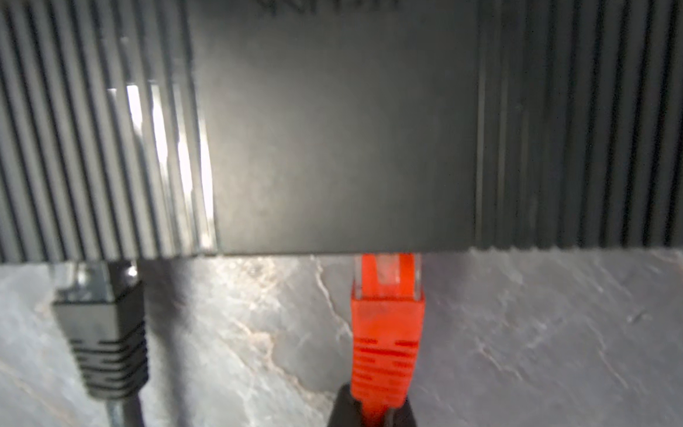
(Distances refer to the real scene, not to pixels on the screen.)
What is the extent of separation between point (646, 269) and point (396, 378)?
59 millimetres

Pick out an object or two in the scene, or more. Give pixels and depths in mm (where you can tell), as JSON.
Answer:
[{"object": "orange plug", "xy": [385, 330]}, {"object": "black plug", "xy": [104, 330], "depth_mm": 83}, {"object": "black switch", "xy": [333, 99]}]

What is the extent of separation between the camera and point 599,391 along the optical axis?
0.09m

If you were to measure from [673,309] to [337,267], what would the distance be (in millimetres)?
76

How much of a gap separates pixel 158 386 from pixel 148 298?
0.076ft

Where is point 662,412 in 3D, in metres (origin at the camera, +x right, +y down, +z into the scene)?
(0.077, 0.044, 0.093)

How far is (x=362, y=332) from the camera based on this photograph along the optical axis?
0.07 meters

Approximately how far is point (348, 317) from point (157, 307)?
1.80 inches

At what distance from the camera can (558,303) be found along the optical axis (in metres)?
0.09

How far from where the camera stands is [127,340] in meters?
0.09

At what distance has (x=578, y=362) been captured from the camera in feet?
0.30

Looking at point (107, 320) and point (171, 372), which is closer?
point (107, 320)

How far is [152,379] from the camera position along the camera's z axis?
106 mm

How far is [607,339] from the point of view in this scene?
0.09 meters

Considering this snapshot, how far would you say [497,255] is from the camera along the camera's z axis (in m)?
0.09

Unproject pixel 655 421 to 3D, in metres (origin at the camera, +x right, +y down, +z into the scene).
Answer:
(0.076, 0.047, 0.095)
